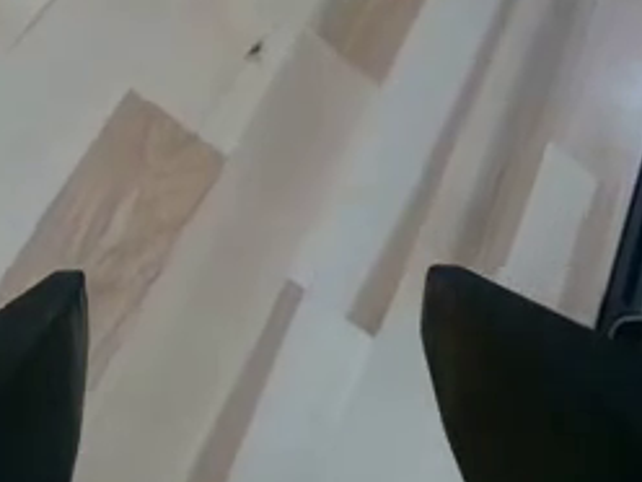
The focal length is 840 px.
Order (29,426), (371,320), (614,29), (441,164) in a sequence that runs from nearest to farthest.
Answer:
(29,426) → (371,320) → (441,164) → (614,29)

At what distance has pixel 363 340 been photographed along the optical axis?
0.34 m

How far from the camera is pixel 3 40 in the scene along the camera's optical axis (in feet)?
0.93

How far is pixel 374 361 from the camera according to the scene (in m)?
0.34

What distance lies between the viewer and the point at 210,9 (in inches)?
13.07

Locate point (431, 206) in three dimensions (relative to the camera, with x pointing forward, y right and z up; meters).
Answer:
(0.370, 0.045, 0.016)

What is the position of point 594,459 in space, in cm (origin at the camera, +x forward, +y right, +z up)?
(7.7, 2.2, -1.8)

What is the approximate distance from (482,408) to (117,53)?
0.25 m

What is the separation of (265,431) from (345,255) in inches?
3.03

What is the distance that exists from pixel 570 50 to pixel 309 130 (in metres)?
0.17

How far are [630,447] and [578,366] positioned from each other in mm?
11

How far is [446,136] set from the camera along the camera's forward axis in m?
0.38

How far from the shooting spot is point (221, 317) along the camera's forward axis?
30.8cm

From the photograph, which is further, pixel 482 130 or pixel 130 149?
pixel 482 130

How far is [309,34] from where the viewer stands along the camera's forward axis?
1.167 feet

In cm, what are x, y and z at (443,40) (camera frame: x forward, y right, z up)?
(39.6, 5.5, 9.3)

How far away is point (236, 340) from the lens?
309 mm

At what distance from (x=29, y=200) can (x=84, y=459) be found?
0.288 feet

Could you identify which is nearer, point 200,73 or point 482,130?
point 200,73

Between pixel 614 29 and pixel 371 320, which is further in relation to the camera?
pixel 614 29

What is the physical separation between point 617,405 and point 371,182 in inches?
11.18

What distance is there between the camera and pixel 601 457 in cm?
7.6

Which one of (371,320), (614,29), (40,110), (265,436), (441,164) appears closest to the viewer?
(40,110)
